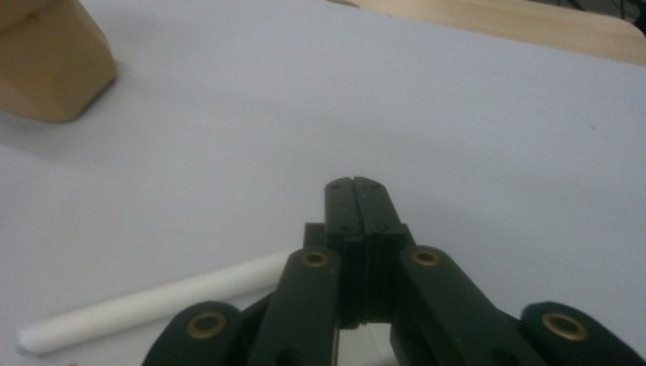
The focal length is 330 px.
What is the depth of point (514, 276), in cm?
15.0
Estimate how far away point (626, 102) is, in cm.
20.5
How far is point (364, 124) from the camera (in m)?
0.196
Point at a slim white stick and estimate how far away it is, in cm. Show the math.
Location: (79, 325)
Opposite edges: (151, 289), (159, 318)
Size in the image = sqrt((159 - 151)^2 + (318 - 289)^2) = 30 px
Physical size: about 1.2 cm
Distance = focal length * physical size / size in the image = 330 * 1.2 / 30 = 13.2 cm
